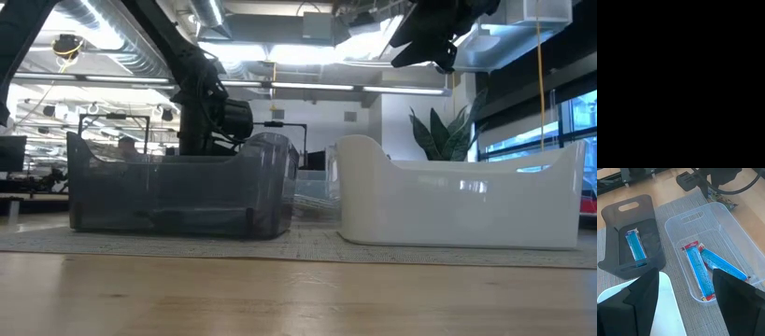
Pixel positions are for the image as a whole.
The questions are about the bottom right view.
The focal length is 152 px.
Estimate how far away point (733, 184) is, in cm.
48.0
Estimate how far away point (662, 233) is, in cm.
42.9
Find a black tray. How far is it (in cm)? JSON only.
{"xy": [613, 214], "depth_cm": 42.9}
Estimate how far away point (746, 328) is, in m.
0.068
